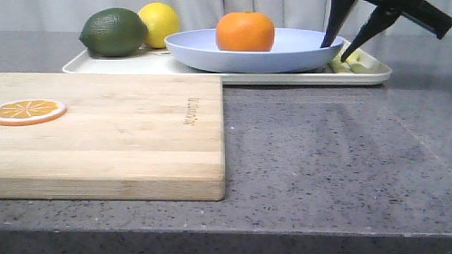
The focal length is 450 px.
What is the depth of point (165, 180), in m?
0.267
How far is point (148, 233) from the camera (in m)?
0.245
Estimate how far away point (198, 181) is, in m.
0.267
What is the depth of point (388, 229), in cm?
24.5
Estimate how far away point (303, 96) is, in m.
0.494
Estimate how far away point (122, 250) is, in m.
0.250
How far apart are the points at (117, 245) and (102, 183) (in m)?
0.040
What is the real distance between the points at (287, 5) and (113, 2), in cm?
31.8
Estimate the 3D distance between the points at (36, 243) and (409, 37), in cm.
78.9
